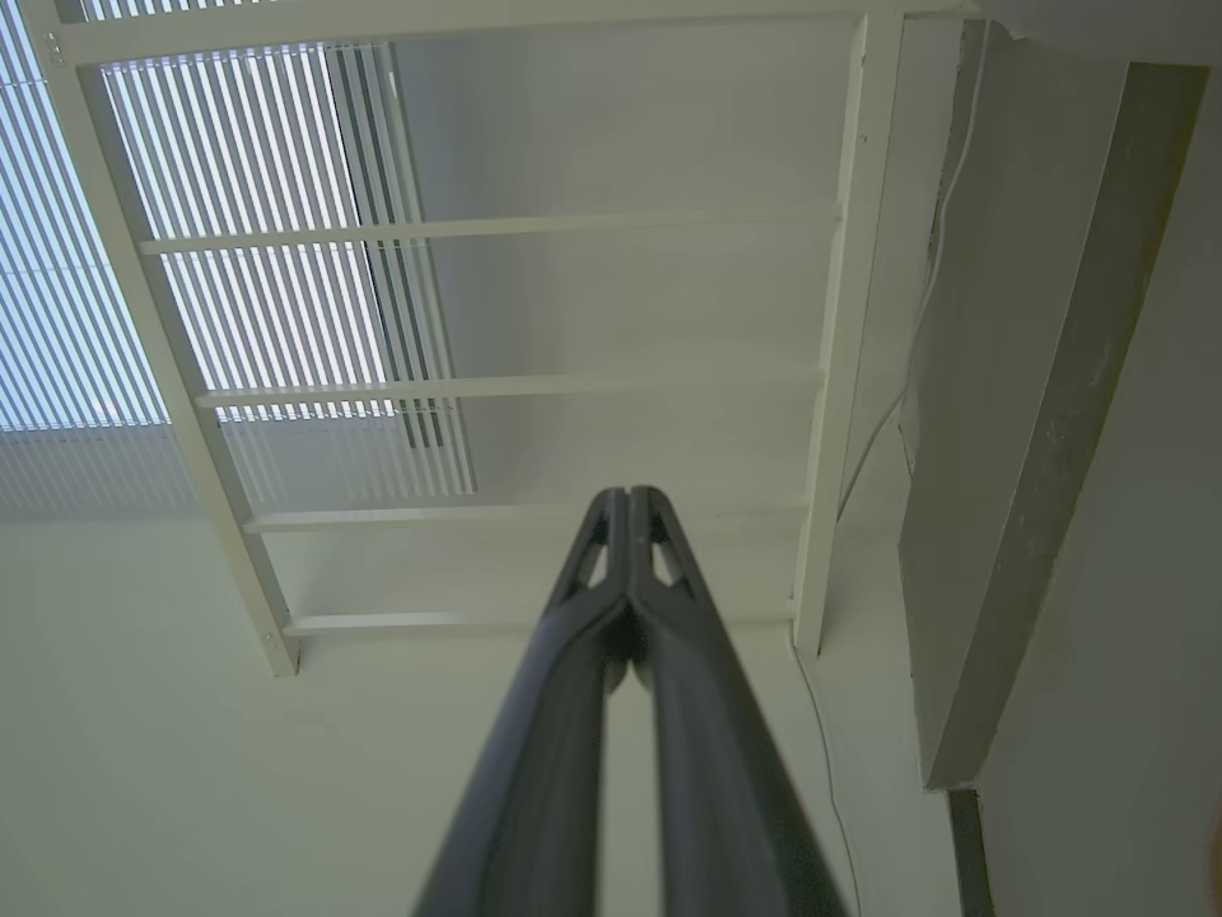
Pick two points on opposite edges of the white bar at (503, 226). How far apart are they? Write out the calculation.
Actual span ≈ 78.6 cm
Opposite edges: (140, 244), (838, 211)
Apparent span = √((838 - 140)² + (244 - 211)²) = 699 px
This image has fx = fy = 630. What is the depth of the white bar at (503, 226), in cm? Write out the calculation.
Depth = focal length · actual span / apparent span = 630 · 78.6 / 699 = 70.8 cm
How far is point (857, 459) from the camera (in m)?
1.01
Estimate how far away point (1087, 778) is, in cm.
66.4
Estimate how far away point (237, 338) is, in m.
0.89
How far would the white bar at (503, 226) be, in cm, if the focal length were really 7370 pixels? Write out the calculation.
Depth = focal length · actual span / apparent span = 7370 · 78.6 / 699 = 828.7 cm
